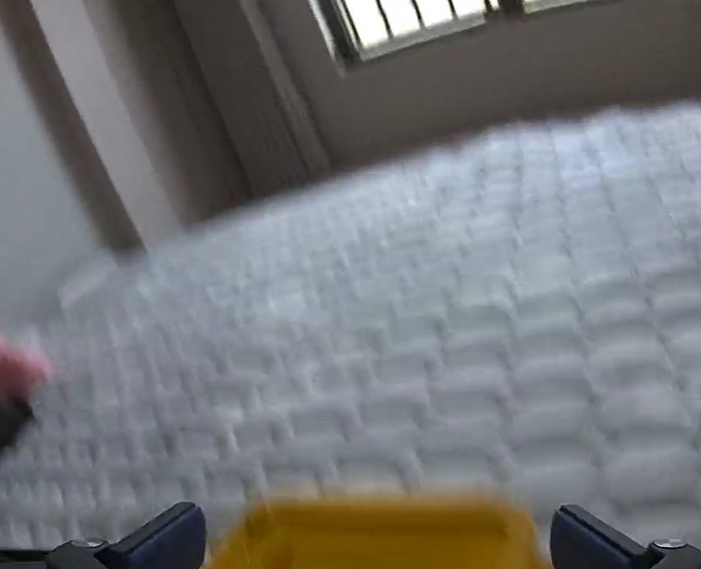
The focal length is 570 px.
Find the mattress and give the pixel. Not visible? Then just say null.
<605, 327>
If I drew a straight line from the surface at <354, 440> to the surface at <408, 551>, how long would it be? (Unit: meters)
0.219 m
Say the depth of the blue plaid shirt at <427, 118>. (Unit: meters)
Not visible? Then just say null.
null
